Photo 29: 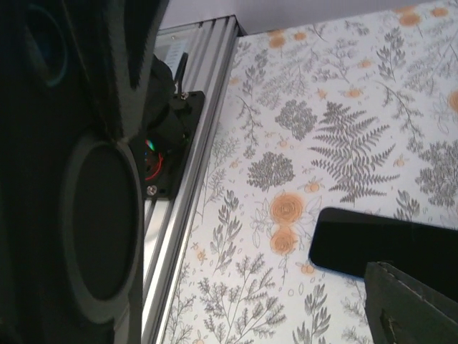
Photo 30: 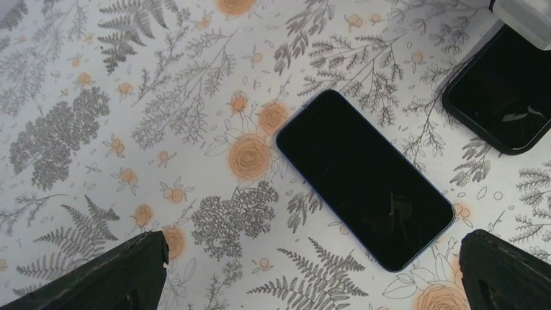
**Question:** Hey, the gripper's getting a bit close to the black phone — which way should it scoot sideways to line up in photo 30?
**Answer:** Right.

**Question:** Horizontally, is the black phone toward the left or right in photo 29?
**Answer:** Right.

